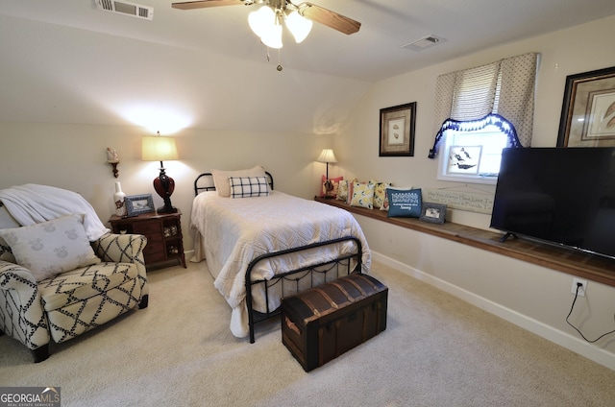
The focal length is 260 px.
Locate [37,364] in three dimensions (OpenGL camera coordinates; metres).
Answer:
(-1.82, -1.09, -1.74)

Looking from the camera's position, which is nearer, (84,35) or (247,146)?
(84,35)

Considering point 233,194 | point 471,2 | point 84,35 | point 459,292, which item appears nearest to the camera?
point 471,2

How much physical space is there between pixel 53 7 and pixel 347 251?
2.75 metres

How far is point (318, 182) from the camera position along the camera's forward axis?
454cm

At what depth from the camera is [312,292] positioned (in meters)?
1.90

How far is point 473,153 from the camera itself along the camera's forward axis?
2686mm

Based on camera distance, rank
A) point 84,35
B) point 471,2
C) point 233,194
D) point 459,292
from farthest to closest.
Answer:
point 233,194 > point 459,292 > point 84,35 > point 471,2

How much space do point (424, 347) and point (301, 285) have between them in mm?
1015

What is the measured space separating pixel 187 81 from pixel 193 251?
2121 millimetres

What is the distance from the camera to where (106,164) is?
9.52 feet

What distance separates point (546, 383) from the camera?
159 cm

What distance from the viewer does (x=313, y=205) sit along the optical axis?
267cm

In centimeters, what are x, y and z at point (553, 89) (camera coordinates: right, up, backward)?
(199, 92, -207)

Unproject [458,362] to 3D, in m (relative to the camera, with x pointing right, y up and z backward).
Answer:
(1.03, -1.09, -1.75)

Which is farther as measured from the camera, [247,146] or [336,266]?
[247,146]

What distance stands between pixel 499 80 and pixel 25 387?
4.20m

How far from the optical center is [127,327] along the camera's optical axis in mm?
2102

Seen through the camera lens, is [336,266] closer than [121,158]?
Yes

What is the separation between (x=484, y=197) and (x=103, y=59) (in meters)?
3.78

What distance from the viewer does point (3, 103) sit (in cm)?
232

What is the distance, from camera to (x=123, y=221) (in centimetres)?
271

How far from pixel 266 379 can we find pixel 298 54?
2739 millimetres
